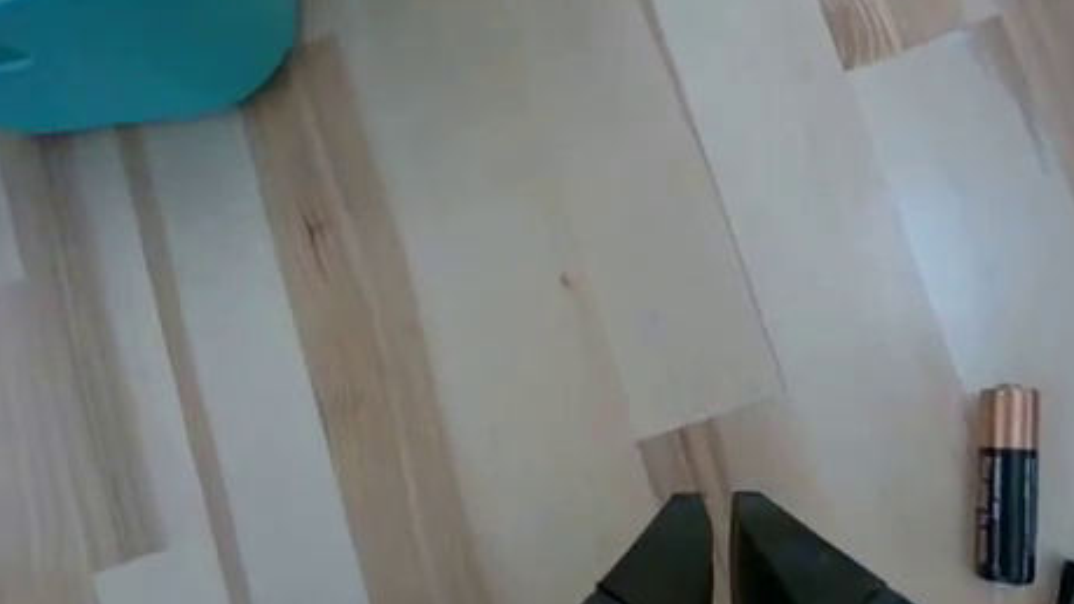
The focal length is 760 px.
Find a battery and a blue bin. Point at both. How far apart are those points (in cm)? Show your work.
Battery: at (1007, 403), depth: about 19.1 cm
Blue bin: at (33, 52), depth: about 18.3 cm
Offset in the image plane: about 25.6 cm
Depth offset = 19.1 - 18.3 = 0.8 cm
Total distance = sqrt(offset in the image plane^2 + depth offset^2) = sqrt(25.6^2 + 0.8^2) = 25.6 cm
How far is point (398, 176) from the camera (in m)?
0.227
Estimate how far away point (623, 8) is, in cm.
22.1
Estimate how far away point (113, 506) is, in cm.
23.3
